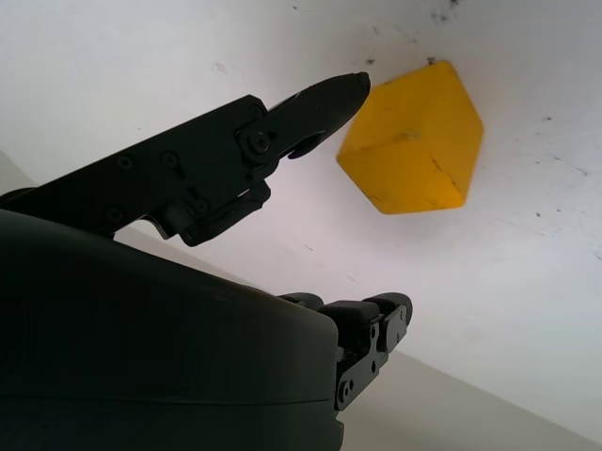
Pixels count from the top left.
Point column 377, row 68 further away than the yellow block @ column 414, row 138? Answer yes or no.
yes
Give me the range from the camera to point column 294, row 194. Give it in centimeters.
33.7
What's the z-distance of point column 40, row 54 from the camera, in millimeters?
341
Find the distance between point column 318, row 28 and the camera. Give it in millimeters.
185
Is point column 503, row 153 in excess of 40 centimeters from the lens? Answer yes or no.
no
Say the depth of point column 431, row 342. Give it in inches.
19.0
